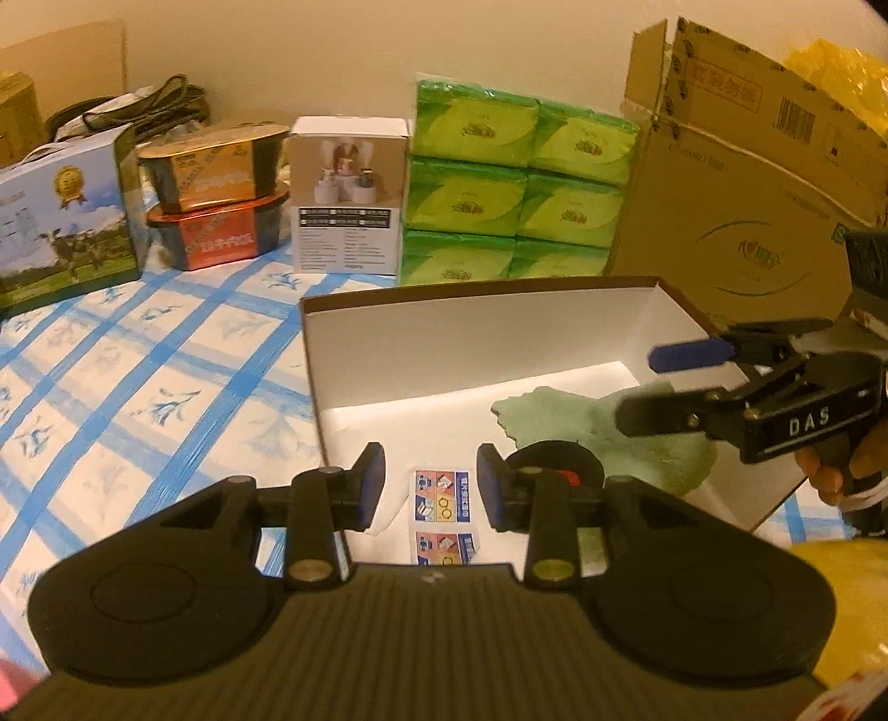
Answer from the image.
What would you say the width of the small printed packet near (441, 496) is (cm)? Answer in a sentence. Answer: I'd put it at 4.0 centimetres.
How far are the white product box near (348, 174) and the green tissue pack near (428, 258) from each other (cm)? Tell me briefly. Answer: Close to 13.3 centimetres.
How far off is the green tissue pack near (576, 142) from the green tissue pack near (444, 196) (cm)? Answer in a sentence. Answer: It comes to 16.4 centimetres.
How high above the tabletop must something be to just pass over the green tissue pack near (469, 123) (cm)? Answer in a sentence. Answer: It reaches 23.8 centimetres.
